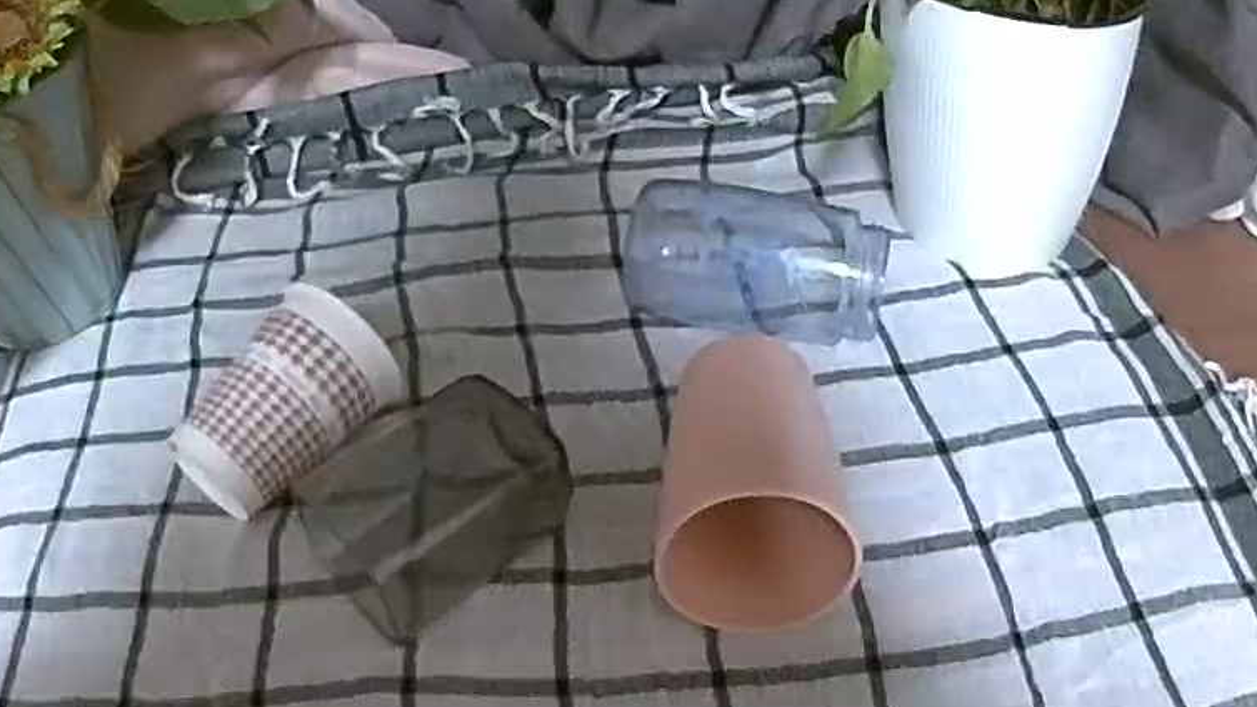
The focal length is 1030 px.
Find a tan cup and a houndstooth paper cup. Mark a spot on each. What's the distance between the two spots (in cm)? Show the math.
Tan cup: pixel (749, 536), depth ≈ 40.4 cm
Houndstooth paper cup: pixel (314, 369), depth ≈ 44.0 cm
Gap across the image ≈ 19.4 cm
Depth gap = 44.0 - 40.4 = 3.6 cm
Distance = √(gap across the image² + depth gap²) = √(19.4² + 3.6²) = 19.7 cm
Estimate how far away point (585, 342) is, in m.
0.52
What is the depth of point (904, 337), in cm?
49.2
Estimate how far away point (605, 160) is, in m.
0.63
